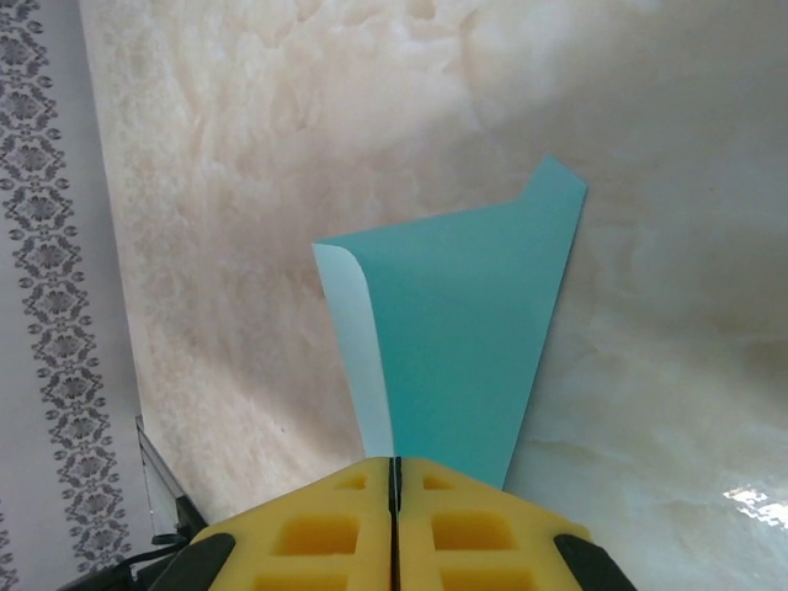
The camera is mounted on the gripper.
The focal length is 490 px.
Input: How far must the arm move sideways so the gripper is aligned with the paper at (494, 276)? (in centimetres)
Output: Right 2.5 centimetres
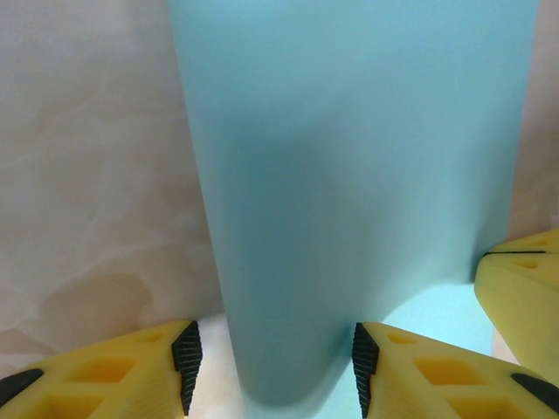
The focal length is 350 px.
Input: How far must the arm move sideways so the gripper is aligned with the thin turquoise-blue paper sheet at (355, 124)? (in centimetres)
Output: Right 1.9 centimetres
